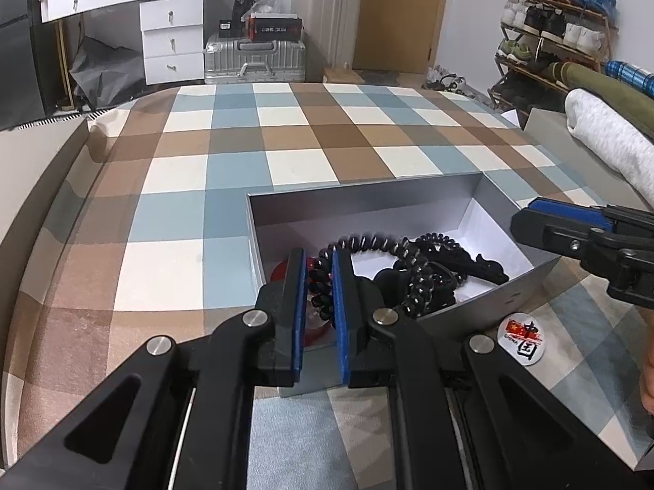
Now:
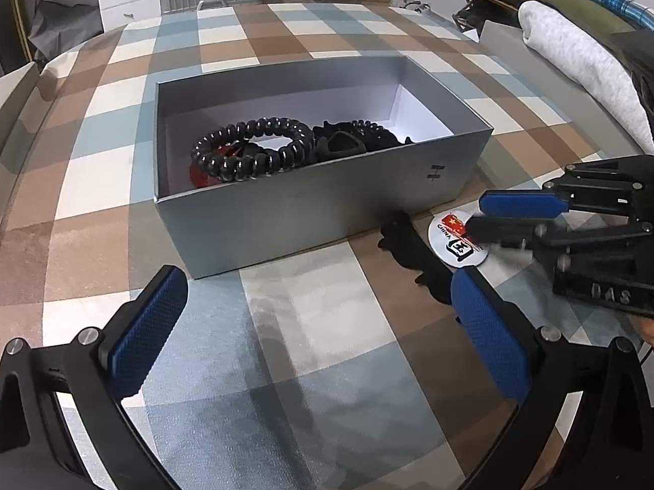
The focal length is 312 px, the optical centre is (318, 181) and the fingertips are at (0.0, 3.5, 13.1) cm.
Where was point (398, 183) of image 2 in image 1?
[482, 311]
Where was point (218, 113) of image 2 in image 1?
[305, 228]
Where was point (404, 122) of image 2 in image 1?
[474, 233]
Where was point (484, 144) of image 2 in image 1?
[551, 268]
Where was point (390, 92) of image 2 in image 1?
[462, 204]
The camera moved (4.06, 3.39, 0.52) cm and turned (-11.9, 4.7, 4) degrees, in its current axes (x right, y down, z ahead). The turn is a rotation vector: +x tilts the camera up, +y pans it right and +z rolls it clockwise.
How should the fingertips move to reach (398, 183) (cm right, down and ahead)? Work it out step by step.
Match in image 1: (482, 311)
Lens distortion: too large to triangulate
Depth by eye ≈ 16.0 cm
Right of the camera = (x − centre x) × depth ÷ focal length = (398 − 318) × 16.0 ÷ 312 = 4.1 cm
Down from the camera = (y − centre y) × depth ÷ focal length = (183 − 181) × 16.0 ÷ 312 = 0.1 cm
From the fingertips = (right, down, depth) − fingertips = (4.1, 0.1, 16.0) − (0.0, 3.5, 13.1) = (4.1, -3.4, 2.9) cm
Between the fingers? no
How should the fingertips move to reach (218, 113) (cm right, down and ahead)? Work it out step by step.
Match in image 1: (305, 228)
Lens distortion: too large to triangulate
Depth by eye ≈ 19.5 cm
Right of the camera ≈ -6.6 cm
Down from the camera ≈ -4.5 cm
From the fingertips = (right, down, depth) − fingertips = (-6.6, -4.5, 19.5) − (0.0, 3.5, 13.1) = (-6.6, -8.0, 6.4) cm
Between the fingers? no
